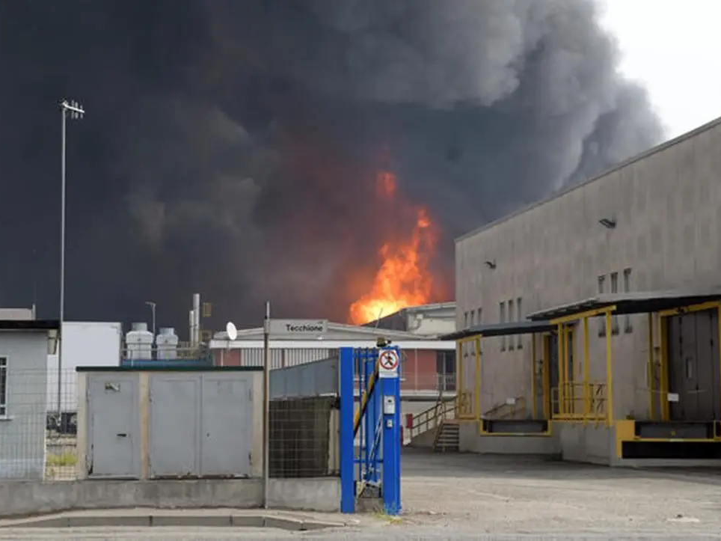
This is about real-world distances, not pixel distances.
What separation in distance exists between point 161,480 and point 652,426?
17209 mm

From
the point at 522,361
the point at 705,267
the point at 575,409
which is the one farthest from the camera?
the point at 522,361

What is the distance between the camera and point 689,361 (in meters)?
38.1

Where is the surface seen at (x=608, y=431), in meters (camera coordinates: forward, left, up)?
(35.53, -6.46, -4.19)

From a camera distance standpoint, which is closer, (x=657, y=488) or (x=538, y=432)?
(x=657, y=488)

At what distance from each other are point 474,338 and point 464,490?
78.5 ft

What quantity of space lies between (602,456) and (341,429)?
54.5 feet

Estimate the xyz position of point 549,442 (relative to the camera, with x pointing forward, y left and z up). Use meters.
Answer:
(46.06, -6.38, -5.81)

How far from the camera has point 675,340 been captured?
3902cm

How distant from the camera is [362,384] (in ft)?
72.6

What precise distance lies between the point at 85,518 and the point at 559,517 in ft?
23.4

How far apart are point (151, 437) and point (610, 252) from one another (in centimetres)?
2528

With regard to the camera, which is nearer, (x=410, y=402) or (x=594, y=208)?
(x=594, y=208)

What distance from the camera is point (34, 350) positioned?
912 inches

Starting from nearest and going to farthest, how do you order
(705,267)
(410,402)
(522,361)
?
1. (705,267)
2. (522,361)
3. (410,402)

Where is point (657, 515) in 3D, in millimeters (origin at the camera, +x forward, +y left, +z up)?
(21276, -4639, -3816)

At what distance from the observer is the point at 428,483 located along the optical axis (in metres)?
28.7

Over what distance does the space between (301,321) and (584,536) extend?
16.9 feet

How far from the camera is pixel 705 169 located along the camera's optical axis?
121 feet

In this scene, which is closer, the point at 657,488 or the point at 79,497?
the point at 79,497

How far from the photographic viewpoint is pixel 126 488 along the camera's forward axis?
21.0m

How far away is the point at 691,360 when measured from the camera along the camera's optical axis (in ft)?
124

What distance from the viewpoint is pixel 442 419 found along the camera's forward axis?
5760cm
